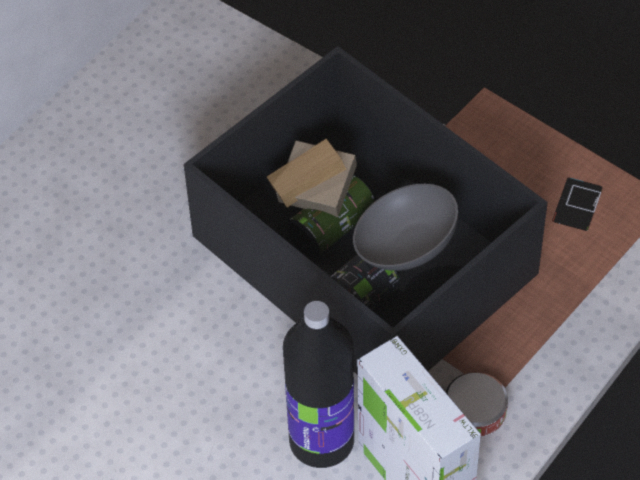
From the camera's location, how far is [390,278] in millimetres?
2654

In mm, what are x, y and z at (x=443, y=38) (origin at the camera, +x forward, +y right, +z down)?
(3808, 245, -400)

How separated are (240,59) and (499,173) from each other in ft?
1.782

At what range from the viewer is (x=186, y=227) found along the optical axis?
2.786m

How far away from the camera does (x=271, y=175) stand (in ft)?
8.912

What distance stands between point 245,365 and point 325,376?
30.3 centimetres

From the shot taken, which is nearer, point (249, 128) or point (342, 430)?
point (342, 430)

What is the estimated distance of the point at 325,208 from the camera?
2701 millimetres

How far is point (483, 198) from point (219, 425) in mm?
489

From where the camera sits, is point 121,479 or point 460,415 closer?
point 460,415

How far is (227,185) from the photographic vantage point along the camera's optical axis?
9.005 feet

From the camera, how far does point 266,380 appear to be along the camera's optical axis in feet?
8.634

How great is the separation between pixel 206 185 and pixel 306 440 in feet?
1.257

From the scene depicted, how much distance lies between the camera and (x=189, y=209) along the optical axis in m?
2.722

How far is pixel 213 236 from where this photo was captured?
106.96 inches

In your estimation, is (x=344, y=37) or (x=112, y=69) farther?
(x=344, y=37)

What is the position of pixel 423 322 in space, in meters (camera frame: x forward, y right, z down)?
(2.516, 0.136, 0.108)
